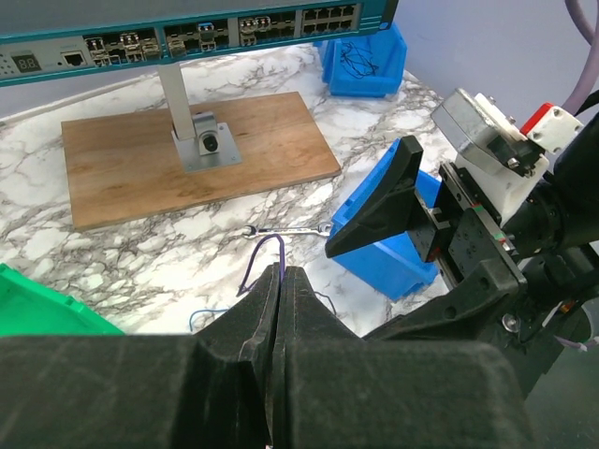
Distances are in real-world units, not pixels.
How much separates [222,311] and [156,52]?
1.071 feet

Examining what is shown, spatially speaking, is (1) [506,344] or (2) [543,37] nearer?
(1) [506,344]

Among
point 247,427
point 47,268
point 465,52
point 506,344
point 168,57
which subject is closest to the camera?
point 247,427

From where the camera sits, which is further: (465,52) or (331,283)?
(465,52)

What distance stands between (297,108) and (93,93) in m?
0.387

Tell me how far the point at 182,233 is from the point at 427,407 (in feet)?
1.844

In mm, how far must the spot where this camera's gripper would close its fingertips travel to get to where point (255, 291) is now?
39

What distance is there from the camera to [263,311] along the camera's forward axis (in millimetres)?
94

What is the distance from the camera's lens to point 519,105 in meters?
0.763

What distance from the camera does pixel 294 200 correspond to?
627 millimetres

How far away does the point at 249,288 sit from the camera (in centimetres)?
53.1

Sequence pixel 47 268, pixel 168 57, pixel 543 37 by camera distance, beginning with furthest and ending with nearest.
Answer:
pixel 543 37, pixel 47 268, pixel 168 57

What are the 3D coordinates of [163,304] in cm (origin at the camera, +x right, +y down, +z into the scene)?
(-18.9, 10.3, 49.7)

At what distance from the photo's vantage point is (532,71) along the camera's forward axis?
71.7cm

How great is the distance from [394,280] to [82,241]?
1.474ft

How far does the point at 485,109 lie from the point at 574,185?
0.298ft

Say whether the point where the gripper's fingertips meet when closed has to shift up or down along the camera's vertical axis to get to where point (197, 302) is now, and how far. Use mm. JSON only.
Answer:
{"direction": "down", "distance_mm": 83}

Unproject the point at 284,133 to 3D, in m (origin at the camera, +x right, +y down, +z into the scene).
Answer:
(-0.032, -0.180, 0.691)

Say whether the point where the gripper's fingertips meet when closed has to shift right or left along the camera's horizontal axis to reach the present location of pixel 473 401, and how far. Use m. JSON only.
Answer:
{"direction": "right", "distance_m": 0.021}

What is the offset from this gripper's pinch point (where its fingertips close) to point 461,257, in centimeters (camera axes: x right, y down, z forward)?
(11.5, 0.1, 10.0)

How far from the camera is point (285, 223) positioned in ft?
1.971

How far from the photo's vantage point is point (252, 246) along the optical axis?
0.568m

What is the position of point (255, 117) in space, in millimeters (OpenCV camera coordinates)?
(-88, -213, 700)

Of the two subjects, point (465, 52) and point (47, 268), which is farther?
point (465, 52)

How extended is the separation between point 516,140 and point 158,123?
1.981 feet

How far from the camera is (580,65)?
656mm

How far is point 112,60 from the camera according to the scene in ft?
1.074
